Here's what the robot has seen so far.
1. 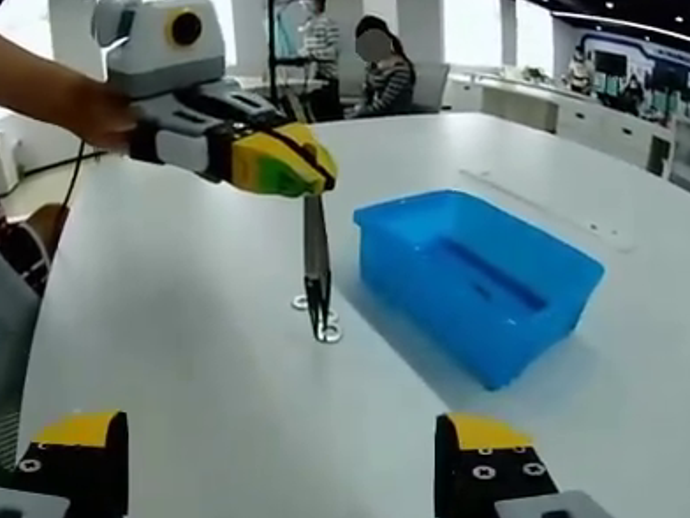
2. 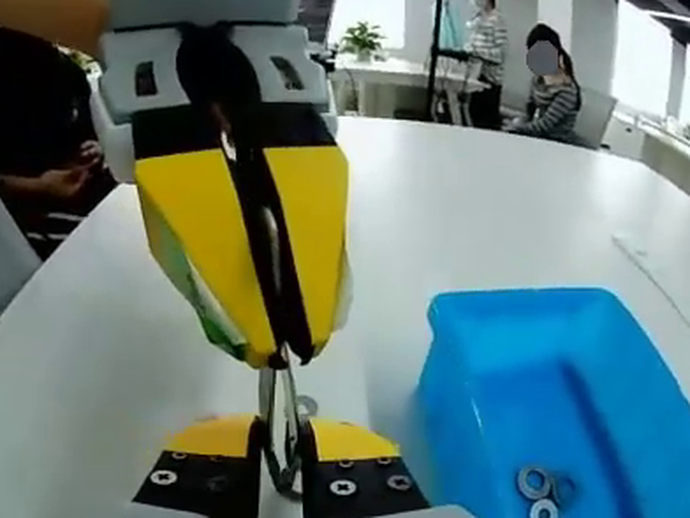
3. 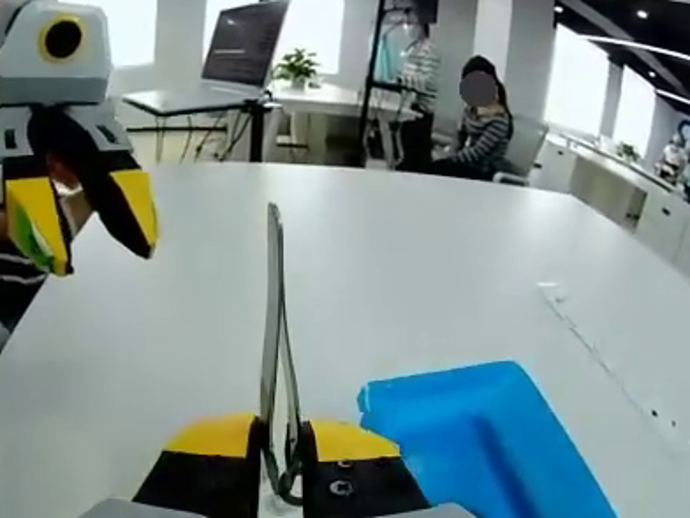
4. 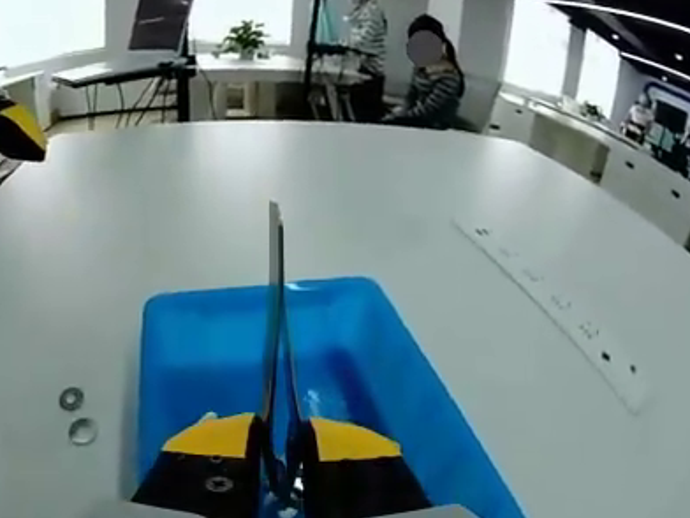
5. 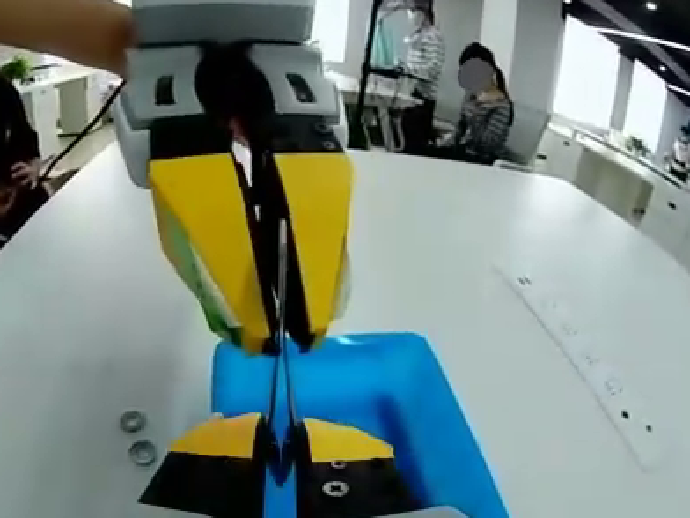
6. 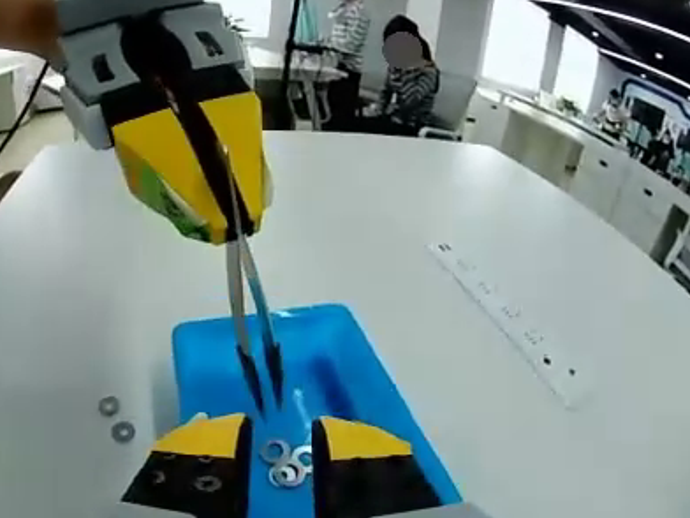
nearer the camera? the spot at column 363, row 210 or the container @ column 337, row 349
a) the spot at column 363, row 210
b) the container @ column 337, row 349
b
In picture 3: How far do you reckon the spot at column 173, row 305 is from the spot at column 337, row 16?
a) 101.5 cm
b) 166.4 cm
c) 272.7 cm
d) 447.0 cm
d
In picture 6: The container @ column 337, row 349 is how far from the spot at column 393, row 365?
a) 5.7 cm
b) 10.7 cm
a
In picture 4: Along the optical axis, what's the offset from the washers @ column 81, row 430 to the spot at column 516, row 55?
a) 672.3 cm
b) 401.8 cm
b
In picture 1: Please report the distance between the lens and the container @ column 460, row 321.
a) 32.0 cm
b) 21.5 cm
b
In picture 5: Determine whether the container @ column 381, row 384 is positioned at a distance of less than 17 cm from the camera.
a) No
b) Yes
a
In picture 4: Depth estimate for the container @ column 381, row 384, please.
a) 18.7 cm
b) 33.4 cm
a
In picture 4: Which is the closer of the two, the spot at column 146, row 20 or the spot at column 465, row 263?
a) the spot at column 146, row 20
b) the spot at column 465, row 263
b
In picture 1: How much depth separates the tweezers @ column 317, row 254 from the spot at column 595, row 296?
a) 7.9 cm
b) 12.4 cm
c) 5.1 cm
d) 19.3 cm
a
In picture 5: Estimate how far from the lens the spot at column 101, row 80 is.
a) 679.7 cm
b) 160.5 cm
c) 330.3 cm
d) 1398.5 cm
c
